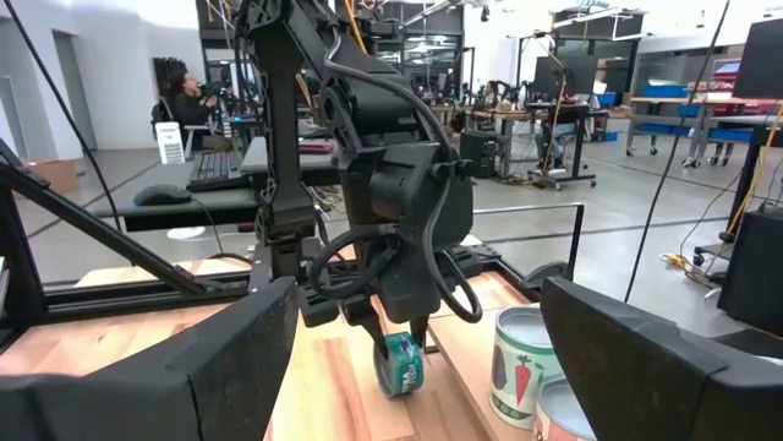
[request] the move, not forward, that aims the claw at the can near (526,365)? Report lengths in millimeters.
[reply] The lateral and vertical move bringing the gripper in line with the can near (526,365) is 98mm right and 159mm down.
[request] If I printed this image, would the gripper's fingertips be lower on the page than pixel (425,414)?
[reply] No.
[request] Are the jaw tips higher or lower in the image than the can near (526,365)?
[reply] The jaw tips are higher in the image.
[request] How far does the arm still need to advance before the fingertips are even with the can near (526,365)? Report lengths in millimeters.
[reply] In the pointing direction, the distance still to close between the jaws and the can near (526,365) is 156mm.
